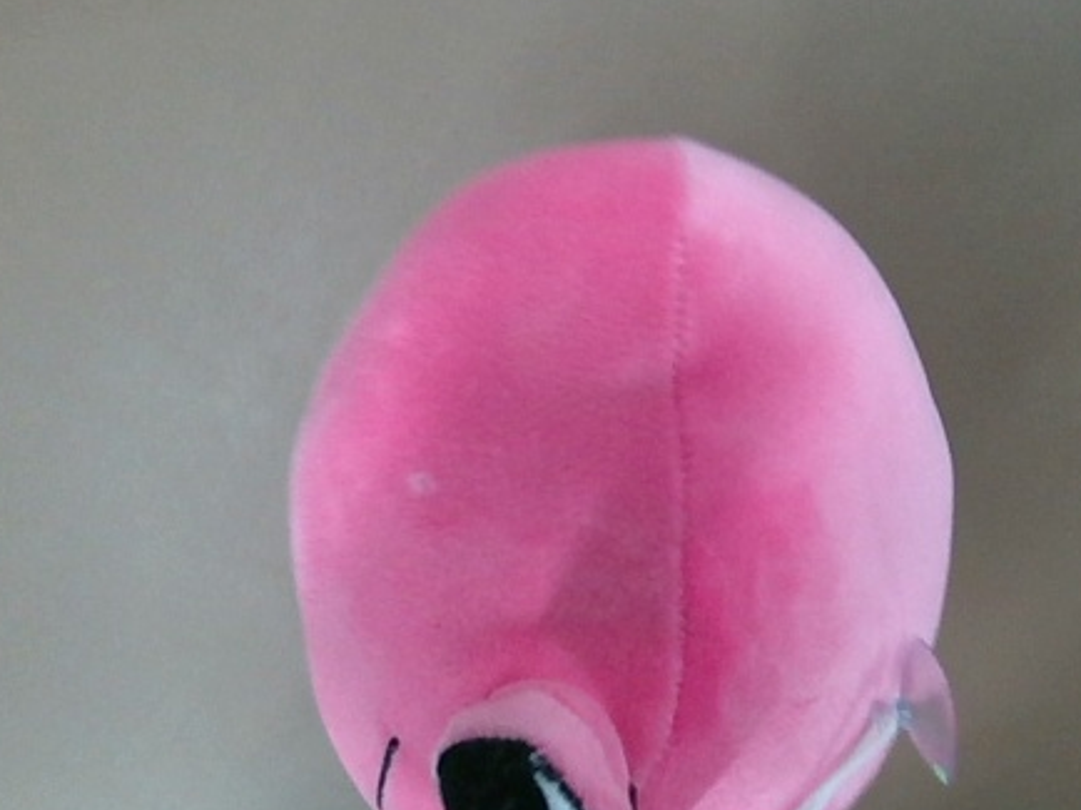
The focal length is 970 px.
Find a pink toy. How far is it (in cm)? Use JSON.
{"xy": [618, 484], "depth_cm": 18.2}
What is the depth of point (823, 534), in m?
0.190
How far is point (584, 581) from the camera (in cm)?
18.3
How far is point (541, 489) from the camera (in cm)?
18.4
